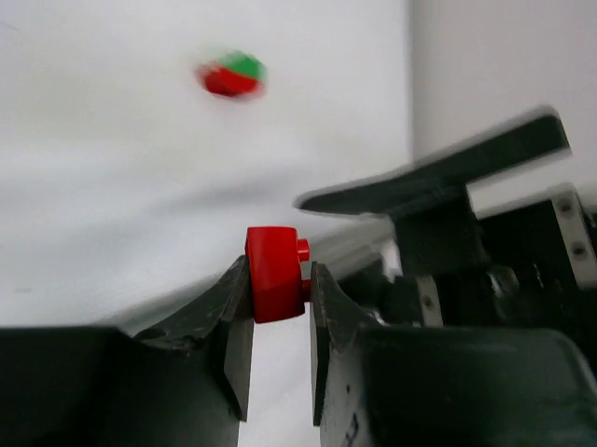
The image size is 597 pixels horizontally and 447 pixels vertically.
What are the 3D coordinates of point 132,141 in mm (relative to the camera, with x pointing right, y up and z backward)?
(-152, 79, -334)

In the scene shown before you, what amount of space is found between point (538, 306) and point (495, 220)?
0.157 feet

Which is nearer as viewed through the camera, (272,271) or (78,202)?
(272,271)

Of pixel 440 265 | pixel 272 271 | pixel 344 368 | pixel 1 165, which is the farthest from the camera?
pixel 1 165

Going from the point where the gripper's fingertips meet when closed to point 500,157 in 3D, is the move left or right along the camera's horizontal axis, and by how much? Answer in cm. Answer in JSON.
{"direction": "right", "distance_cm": 10.0}

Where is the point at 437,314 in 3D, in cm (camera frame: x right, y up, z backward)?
(7.9, -4.9, -20.6)

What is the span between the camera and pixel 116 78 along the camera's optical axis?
0.318 m

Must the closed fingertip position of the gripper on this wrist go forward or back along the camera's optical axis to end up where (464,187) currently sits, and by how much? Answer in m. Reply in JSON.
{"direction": "forward", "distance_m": 0.038}

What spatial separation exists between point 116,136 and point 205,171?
97mm

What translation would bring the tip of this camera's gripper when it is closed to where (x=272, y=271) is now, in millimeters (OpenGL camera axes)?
(-2, 2, 28)

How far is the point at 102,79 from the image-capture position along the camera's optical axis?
310 mm

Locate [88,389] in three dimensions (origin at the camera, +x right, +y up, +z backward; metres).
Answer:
(-0.020, -0.016, -0.035)

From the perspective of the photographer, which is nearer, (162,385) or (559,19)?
(162,385)

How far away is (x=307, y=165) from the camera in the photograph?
0.520 m

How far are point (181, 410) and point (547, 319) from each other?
0.569 feet

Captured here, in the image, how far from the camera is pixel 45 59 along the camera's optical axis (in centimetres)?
27.9

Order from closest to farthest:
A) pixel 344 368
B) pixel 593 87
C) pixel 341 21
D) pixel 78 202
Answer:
1. pixel 344 368
2. pixel 78 202
3. pixel 341 21
4. pixel 593 87

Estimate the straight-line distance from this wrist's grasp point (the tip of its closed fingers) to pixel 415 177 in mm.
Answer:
80

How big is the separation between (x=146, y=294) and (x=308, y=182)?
267 millimetres

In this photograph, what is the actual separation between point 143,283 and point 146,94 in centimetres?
17.9

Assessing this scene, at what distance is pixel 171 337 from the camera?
0.226ft

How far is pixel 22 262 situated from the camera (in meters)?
0.278

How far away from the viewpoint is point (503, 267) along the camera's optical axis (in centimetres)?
18.8

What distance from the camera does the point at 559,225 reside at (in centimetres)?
17.1

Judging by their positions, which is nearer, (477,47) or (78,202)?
(78,202)

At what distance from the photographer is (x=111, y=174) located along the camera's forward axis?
32.2cm

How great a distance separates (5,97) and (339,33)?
1.459ft
